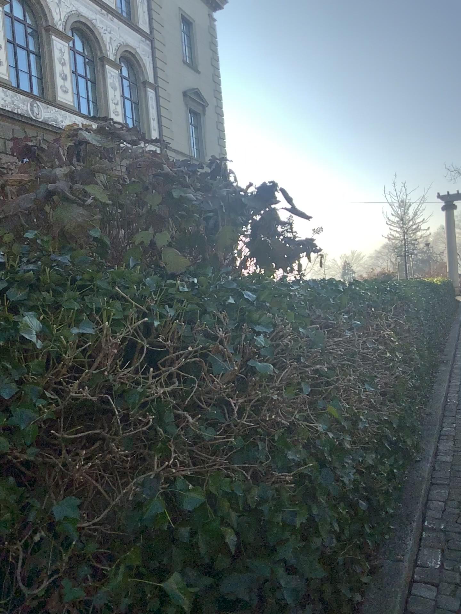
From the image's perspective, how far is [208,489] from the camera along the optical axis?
136 centimetres

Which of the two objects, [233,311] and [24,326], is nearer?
[24,326]

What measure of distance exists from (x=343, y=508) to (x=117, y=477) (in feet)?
3.20

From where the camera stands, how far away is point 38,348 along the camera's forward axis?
127 centimetres

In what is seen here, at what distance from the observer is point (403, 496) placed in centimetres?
341

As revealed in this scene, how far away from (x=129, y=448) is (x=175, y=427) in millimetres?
176

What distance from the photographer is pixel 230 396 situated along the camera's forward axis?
5.67ft

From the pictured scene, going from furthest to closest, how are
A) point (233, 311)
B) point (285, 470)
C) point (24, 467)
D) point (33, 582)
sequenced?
point (233, 311) > point (285, 470) > point (24, 467) > point (33, 582)

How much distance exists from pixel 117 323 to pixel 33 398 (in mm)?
399

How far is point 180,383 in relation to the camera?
1.74 metres

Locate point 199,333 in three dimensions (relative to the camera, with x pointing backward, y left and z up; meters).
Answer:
(-1.69, 0.10, -0.11)

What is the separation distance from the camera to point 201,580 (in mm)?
1314

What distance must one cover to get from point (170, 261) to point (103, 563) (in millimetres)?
1067

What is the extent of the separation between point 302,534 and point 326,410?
494 millimetres

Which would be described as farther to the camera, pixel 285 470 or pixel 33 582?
pixel 285 470

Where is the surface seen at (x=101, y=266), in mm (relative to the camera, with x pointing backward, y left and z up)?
(-1820, 460, 122)

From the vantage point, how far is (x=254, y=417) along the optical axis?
5.75ft

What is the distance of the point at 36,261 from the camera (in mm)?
1569

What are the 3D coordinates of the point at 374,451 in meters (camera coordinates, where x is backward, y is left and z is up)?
(-2.68, -0.77, -0.80)

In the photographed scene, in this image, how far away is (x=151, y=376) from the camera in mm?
1566

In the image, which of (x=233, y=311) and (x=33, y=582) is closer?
(x=33, y=582)

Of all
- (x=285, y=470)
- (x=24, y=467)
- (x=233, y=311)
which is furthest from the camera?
(x=233, y=311)

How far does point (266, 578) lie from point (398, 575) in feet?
4.69
